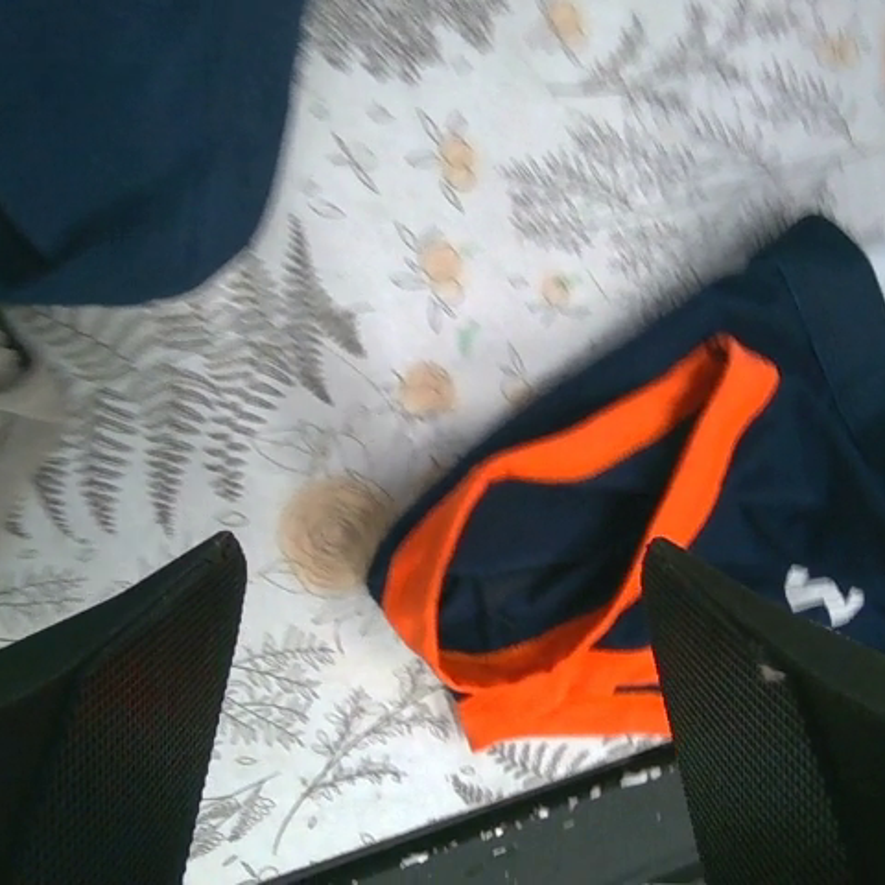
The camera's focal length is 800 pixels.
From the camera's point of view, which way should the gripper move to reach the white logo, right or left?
right
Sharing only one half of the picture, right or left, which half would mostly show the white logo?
right
